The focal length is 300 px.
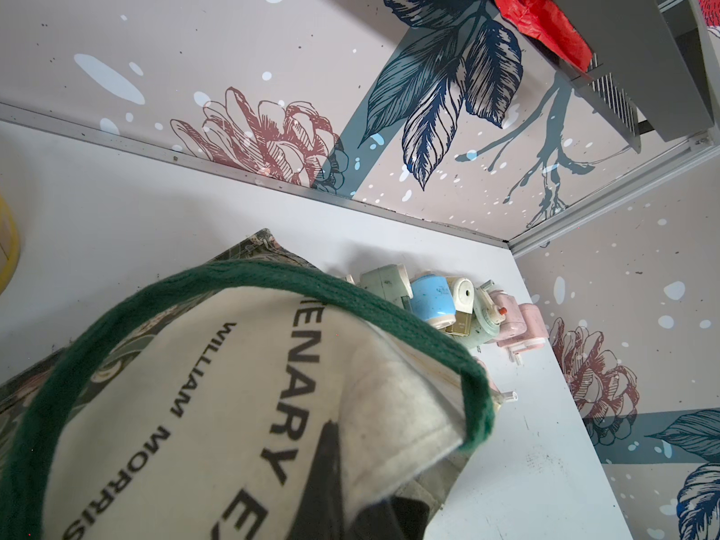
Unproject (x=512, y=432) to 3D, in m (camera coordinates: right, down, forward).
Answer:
(0.257, 0.258, 0.537)

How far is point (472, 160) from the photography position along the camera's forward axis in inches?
22.60

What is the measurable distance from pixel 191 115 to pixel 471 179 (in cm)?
50.5

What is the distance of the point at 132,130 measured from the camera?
360mm

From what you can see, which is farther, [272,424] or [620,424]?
[620,424]

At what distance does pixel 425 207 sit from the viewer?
66.1 centimetres

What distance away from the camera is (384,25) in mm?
339

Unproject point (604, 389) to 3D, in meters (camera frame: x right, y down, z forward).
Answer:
(0.554, 0.254, 0.734)

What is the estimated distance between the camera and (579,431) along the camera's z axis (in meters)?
0.672

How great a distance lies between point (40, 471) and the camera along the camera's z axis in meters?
0.097

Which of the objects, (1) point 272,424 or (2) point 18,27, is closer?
(1) point 272,424

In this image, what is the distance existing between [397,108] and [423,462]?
448 millimetres

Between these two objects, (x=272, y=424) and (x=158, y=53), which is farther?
(x=158, y=53)

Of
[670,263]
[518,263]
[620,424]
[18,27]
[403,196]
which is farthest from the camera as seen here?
[518,263]

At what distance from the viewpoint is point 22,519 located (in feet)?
0.298

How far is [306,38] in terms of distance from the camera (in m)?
0.329

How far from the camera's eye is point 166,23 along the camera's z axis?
0.284 metres

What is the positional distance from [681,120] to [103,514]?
50.9 centimetres

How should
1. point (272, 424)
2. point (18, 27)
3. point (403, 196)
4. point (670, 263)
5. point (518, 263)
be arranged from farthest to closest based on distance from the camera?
1. point (518, 263)
2. point (670, 263)
3. point (403, 196)
4. point (18, 27)
5. point (272, 424)

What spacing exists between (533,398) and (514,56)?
1.834ft

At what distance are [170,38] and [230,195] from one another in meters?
0.166

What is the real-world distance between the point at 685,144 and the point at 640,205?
0.405 ft

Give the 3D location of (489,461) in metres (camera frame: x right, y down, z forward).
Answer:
(0.195, 0.271, 0.479)
